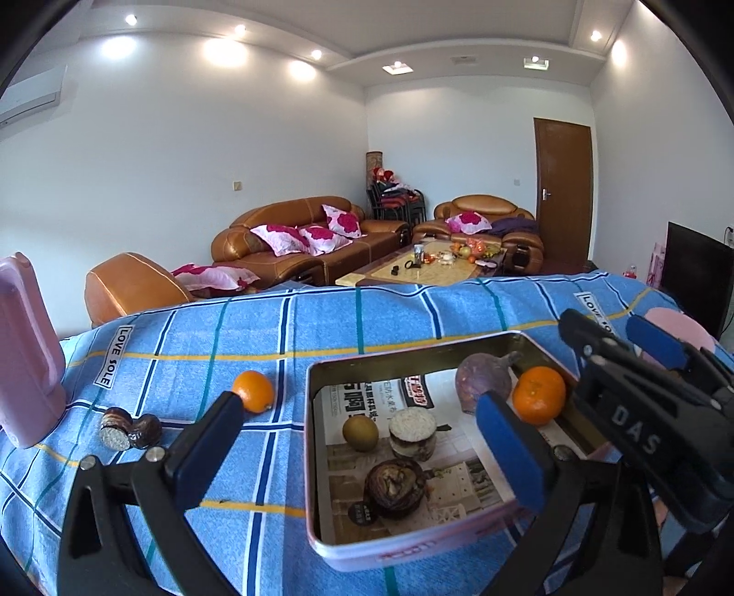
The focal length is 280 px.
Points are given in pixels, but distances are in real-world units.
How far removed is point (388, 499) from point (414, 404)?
10.3 cm

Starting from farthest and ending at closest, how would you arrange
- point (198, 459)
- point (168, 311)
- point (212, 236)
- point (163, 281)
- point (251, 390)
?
point (212, 236), point (163, 281), point (168, 311), point (251, 390), point (198, 459)

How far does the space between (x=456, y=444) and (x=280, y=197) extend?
3046mm

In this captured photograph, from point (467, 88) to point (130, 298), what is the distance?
14.775 feet

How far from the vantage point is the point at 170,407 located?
0.722ft

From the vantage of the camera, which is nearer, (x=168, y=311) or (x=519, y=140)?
(x=168, y=311)

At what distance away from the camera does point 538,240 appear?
2.514 m

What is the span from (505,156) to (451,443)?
414.3 centimetres

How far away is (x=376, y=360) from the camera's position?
0.751ft

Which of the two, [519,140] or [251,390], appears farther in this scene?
[519,140]

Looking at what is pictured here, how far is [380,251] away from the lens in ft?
9.208

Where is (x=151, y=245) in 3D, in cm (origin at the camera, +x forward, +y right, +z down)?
(171.6, -162.1, -53.2)

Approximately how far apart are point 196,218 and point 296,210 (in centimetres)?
101.9

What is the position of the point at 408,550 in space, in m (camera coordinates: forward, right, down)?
(0.096, 0.024, 0.111)

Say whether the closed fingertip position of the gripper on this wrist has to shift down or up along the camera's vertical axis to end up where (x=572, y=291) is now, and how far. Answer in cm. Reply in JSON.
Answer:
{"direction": "up", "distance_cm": 6.5}

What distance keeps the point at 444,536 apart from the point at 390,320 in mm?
213

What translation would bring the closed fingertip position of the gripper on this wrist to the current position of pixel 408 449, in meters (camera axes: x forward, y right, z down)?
(0.034, 0.032, 0.053)

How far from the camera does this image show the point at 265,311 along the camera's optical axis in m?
0.297

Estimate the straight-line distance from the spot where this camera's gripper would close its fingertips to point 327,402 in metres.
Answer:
0.108

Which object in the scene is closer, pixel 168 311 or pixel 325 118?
pixel 168 311

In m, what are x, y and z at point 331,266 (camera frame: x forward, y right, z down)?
(2.148, -0.210, -0.369)

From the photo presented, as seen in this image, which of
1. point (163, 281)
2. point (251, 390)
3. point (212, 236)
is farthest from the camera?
point (212, 236)

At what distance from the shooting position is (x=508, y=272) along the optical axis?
8.821ft

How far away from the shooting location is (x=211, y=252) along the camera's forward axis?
2.205 metres

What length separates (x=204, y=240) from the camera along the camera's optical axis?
2137mm

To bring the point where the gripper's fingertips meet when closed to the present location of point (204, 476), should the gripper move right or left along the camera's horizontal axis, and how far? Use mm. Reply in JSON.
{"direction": "left", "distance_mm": 48}

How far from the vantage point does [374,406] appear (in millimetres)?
226
